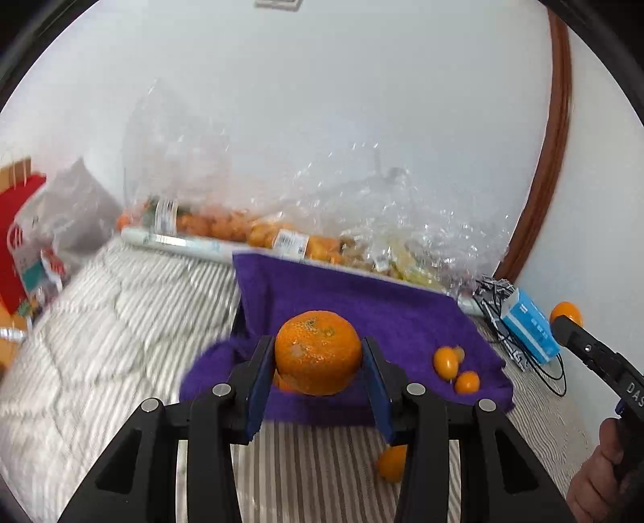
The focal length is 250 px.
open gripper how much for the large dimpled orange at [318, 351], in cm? Roughly 4.0 cm.
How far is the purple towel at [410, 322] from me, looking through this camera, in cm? Roughly 34.4 cm.
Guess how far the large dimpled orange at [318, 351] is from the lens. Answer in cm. Roughly 10.2 cm.
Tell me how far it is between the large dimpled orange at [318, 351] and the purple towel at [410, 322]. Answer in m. Roughly 0.280 m.
